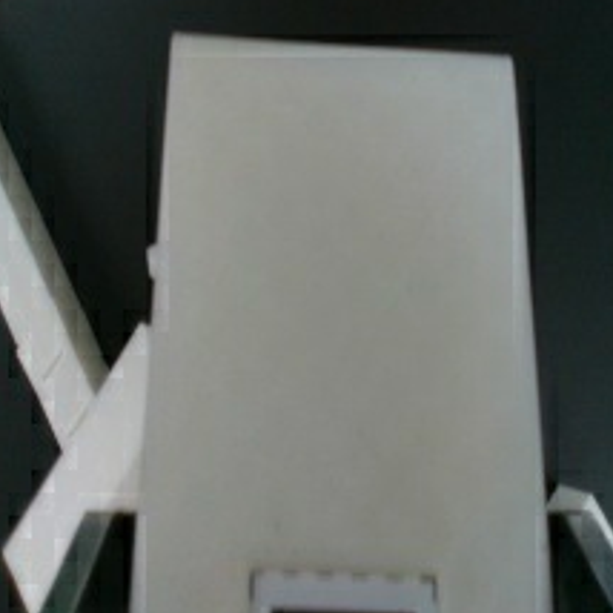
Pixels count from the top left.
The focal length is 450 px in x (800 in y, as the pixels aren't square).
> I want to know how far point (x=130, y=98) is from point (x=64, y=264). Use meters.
0.062 meters
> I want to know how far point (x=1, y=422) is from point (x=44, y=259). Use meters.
0.057 meters
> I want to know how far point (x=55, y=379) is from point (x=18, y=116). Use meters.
0.097 meters
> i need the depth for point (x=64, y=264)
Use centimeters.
24.5 centimeters
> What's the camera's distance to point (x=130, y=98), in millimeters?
252 millimeters
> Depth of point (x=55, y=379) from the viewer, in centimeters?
21.3 centimeters
